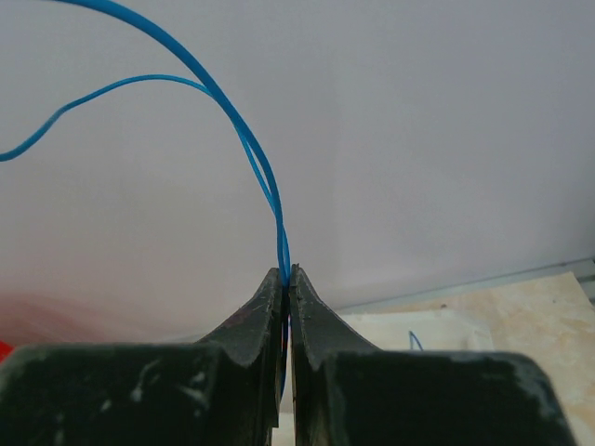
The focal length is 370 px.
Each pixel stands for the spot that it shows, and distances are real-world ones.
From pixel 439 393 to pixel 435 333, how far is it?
44.6 centimetres

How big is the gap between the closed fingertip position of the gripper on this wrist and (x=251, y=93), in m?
0.177

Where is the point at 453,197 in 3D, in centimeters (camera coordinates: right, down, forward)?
(16.0, -2.9, 37.2)

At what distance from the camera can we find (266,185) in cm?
34.7

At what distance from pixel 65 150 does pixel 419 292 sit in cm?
45.4

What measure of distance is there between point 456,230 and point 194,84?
12.48 inches

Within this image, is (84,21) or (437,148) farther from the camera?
(437,148)

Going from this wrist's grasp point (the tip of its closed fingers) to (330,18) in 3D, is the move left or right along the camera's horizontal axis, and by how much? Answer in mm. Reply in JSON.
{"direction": "right", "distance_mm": 25}

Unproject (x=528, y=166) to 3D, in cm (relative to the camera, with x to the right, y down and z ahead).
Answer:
(22.1, -5.7, 34.5)

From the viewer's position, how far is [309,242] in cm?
41.8

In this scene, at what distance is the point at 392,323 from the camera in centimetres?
42.4

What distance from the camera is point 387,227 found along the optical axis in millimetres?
405

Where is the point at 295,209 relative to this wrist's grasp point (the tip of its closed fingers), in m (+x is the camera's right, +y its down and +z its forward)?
(0.001, -0.037, 0.226)

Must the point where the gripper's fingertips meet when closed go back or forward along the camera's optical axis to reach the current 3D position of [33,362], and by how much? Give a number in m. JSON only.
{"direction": "back", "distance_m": 0.116}

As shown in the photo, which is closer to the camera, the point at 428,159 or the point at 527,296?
the point at 428,159

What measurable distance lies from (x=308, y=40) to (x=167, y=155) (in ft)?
0.501

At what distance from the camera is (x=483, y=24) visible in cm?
24.5

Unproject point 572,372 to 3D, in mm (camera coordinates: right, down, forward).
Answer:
(305, 162, 400)

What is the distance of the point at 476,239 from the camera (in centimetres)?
42.9

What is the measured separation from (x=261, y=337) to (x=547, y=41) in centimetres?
29.8

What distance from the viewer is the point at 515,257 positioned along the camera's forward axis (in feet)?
1.516

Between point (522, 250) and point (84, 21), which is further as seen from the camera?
point (522, 250)

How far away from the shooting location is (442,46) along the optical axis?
25.4 cm

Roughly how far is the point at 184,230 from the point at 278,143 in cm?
15.4

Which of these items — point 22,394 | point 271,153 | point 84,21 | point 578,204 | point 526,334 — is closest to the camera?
point 22,394

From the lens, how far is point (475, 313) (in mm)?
468

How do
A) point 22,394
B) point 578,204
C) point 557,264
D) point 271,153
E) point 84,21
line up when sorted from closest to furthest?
point 22,394 < point 84,21 < point 271,153 < point 578,204 < point 557,264
